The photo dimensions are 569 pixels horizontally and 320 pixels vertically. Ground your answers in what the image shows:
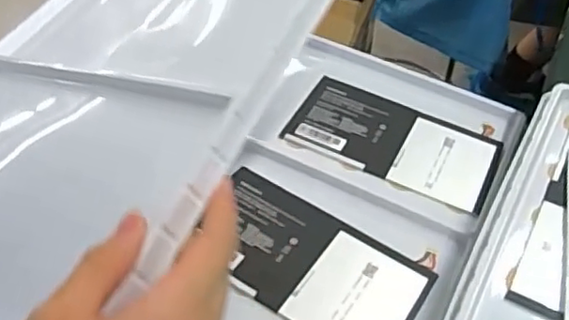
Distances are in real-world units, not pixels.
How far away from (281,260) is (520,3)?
0.783 metres

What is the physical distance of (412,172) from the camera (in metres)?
0.516

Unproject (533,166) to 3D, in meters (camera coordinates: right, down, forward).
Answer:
(0.159, 0.004, 0.399)

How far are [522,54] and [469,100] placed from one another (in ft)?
2.967

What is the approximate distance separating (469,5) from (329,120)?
0.535 meters

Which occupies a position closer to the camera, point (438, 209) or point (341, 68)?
point (438, 209)

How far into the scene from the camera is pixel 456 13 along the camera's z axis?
998 mm

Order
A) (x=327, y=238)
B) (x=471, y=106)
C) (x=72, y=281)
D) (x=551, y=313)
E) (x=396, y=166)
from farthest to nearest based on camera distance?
(x=471, y=106)
(x=396, y=166)
(x=327, y=238)
(x=551, y=313)
(x=72, y=281)

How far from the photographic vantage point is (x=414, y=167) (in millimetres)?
520

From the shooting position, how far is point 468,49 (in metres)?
1.005

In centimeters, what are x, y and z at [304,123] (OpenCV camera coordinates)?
(1.8, -3.2, 55.1)

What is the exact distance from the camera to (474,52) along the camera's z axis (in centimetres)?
100.3

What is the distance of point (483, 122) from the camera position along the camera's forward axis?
56.4cm

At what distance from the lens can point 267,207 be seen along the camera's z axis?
1.576ft

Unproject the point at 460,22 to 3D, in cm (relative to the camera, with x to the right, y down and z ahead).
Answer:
(28.1, -21.9, 100.1)

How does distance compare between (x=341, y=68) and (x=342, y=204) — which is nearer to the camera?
(x=342, y=204)

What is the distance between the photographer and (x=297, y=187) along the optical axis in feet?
1.634

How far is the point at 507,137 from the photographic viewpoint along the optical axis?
0.550m

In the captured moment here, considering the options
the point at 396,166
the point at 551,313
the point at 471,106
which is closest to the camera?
the point at 551,313

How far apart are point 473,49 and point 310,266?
671 mm

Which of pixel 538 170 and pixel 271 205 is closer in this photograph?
pixel 538 170

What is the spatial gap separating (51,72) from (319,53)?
277mm

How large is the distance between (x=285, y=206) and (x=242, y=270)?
6.6 centimetres
